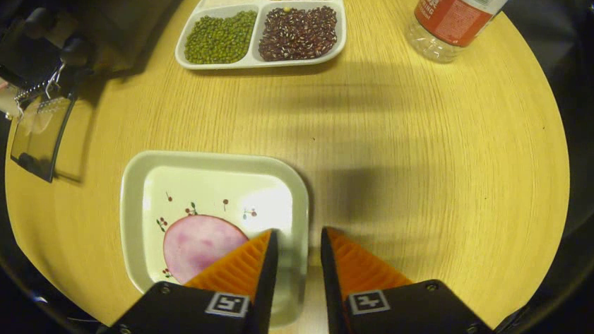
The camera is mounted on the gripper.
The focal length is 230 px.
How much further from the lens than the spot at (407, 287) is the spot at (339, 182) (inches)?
3.3 in
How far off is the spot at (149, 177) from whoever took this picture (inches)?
6.6 in
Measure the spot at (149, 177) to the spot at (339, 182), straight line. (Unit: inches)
6.2 in
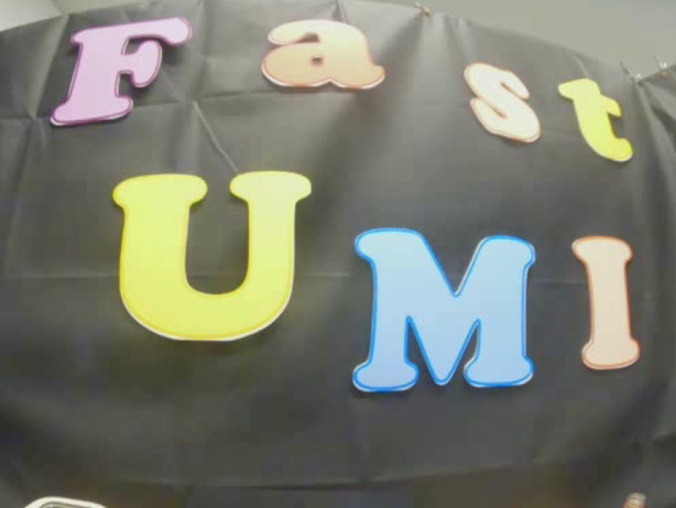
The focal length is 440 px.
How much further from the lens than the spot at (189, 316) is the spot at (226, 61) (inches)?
6.9 in
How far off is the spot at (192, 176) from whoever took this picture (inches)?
30.8 in
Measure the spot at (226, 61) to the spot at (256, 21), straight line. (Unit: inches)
7.0 in
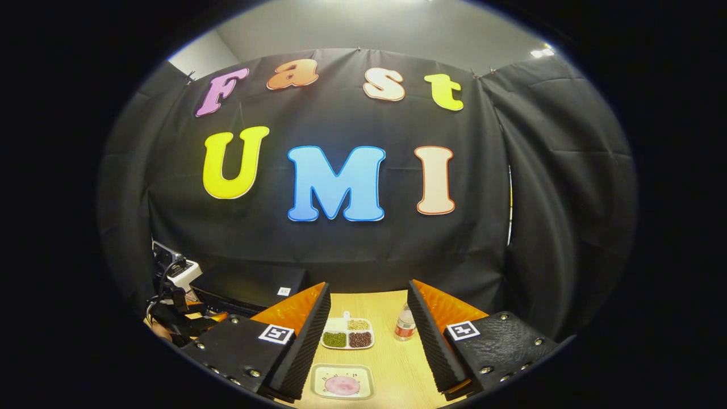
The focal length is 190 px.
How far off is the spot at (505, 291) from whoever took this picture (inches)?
24.3 in
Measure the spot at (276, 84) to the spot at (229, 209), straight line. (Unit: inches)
23.9 in
